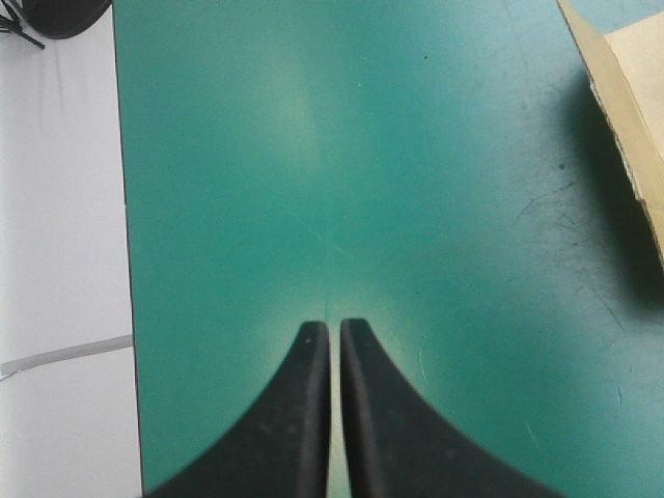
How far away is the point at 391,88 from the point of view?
1.278 ft

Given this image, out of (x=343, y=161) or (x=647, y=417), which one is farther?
(x=343, y=161)

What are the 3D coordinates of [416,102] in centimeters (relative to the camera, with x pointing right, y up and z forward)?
(6.6, 9.0, 37.9)

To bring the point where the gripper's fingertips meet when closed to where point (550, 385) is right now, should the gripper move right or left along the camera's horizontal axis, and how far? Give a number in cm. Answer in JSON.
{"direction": "right", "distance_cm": 13.3}

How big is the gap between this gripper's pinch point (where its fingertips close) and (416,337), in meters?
0.241

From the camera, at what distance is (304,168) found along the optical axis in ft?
1.339

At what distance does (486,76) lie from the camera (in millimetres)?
360

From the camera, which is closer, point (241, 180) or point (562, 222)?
point (562, 222)

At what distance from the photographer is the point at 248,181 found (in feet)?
1.405

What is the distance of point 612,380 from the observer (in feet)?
0.983

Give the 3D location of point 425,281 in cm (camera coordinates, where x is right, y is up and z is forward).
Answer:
(6.8, -4.0, 35.3)

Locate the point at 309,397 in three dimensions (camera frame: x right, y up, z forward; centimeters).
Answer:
(-0.3, -2.8, 8.3)

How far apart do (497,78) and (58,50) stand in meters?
1.458

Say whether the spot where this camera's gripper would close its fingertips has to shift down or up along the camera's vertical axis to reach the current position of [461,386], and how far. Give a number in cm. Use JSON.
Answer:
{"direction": "down", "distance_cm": 7.4}

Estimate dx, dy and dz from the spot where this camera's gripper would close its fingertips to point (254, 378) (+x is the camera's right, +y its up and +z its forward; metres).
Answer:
(-0.057, -0.087, 0.273)

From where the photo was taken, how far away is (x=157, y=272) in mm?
449

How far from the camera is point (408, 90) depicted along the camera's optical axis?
1.259 ft

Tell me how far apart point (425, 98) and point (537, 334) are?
180 mm

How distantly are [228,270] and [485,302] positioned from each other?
0.202m

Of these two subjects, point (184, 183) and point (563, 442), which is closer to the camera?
point (563, 442)

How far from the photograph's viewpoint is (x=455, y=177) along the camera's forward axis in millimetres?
357

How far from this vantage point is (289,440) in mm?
71

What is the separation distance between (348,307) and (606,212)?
0.586 feet

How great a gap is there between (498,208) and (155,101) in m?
0.330

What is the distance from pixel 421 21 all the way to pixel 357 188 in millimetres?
135
